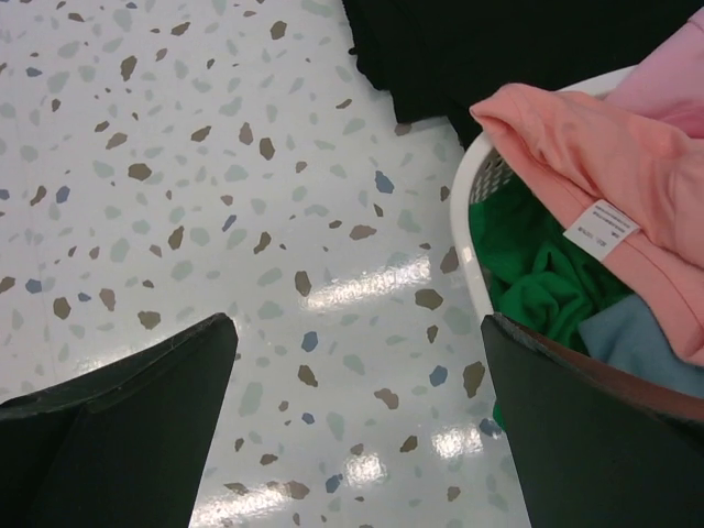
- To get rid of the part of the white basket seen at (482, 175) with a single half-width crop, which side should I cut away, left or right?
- right
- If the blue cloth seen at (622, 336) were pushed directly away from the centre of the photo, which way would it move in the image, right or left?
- right
